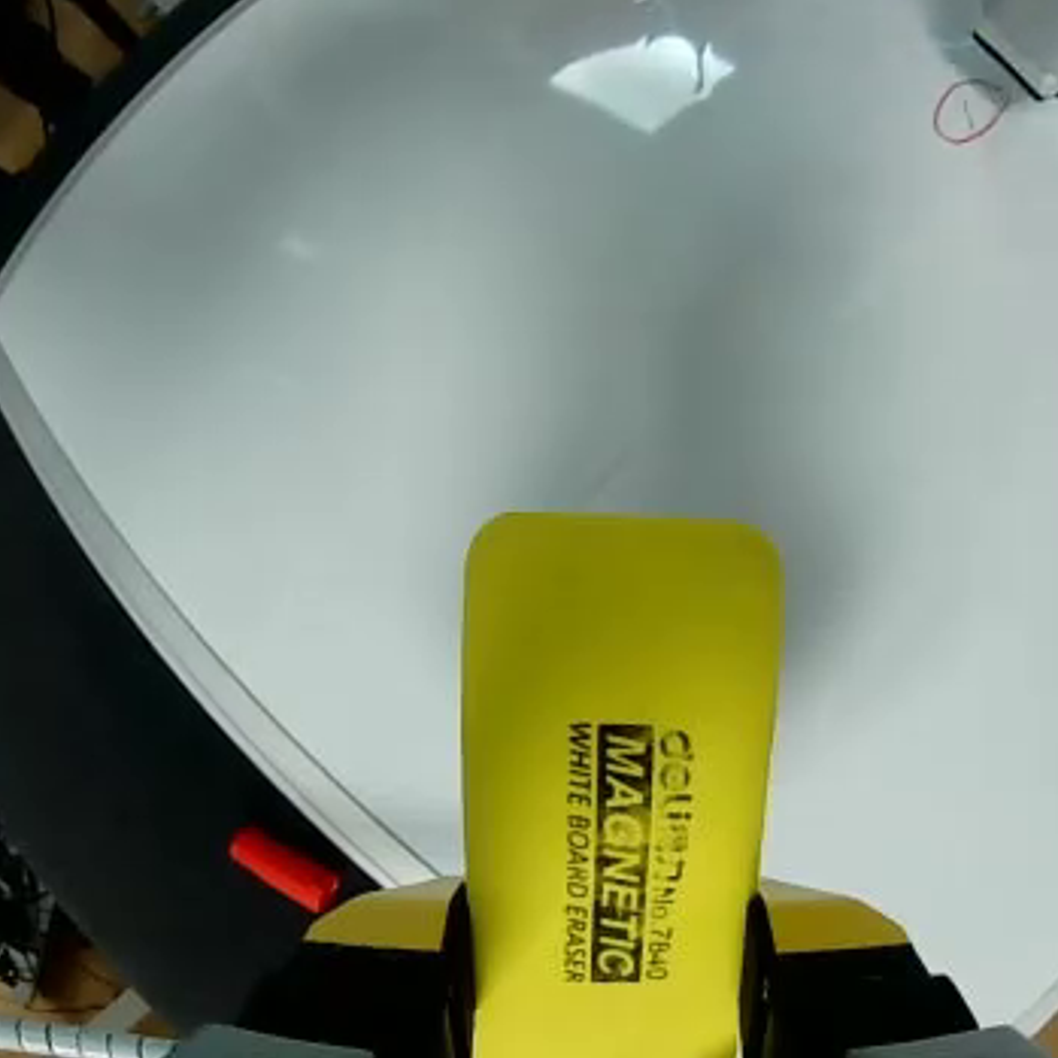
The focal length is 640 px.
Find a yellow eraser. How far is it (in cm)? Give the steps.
Pixel: (622, 635)
Endpoints: (465, 812), (762, 812)
Apparent span = 762 - 465 = 297 px
Actual span: about 4.3 cm
Distance = focal length * actual span / apparent span = 640 * 4.3 / 297 = 9.3 cm
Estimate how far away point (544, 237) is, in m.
0.170
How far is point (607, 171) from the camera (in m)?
0.168
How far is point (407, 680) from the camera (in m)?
0.178
